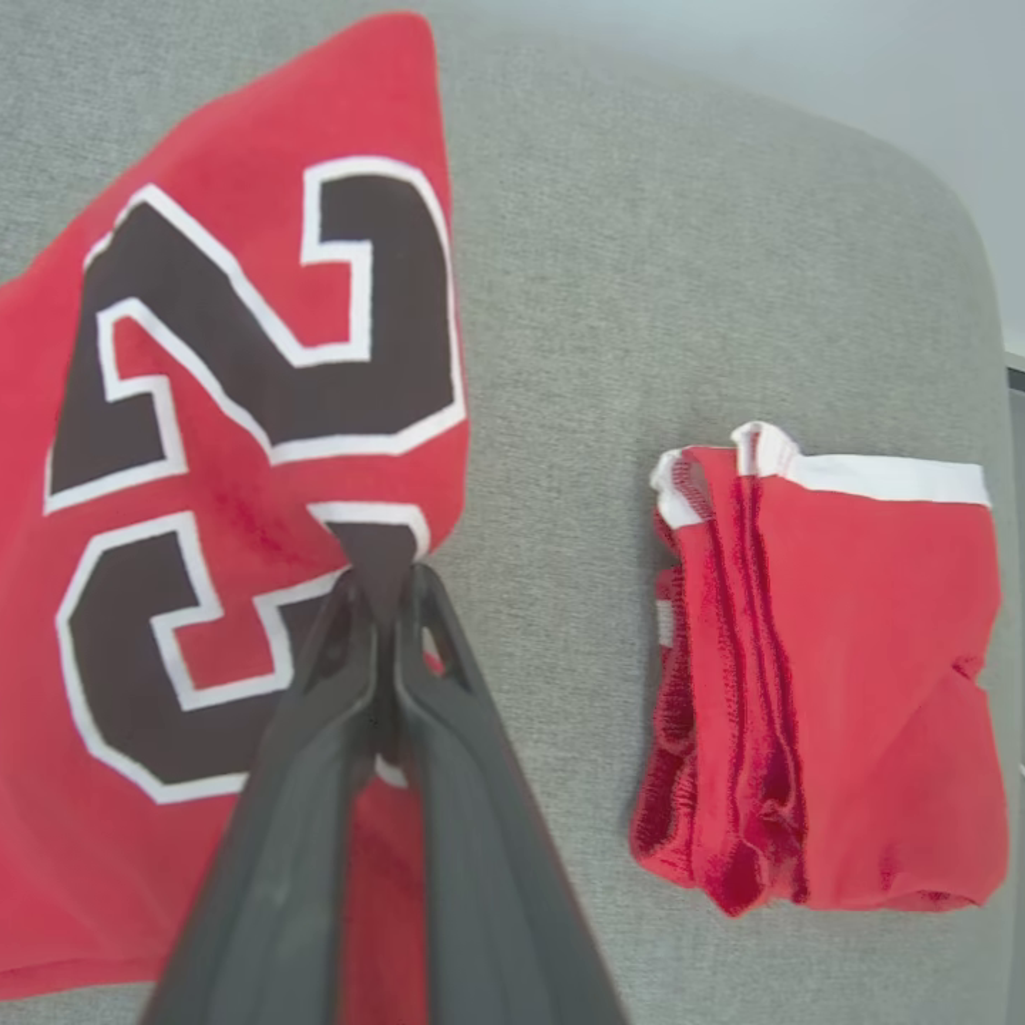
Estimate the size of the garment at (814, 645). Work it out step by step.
Actual span ≈ 14.8 cm
Edges: (811, 457), (820, 907)
Apparent span = √((820 − 811)² + (907 − 457)²) = 450 px
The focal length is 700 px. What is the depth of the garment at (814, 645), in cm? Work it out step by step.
Distance from the camera = focal length × actual span ÷ apparent span = 700 × 14.8 ÷ 450 = 23.0 cm
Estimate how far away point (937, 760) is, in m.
0.250
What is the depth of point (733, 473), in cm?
22.9
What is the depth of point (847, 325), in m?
0.306
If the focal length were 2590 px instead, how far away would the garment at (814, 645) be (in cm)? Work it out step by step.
Distance from the camera = focal length × actual span ÷ apparent span = 2590 × 14.8 ÷ 450 = 85.2 cm
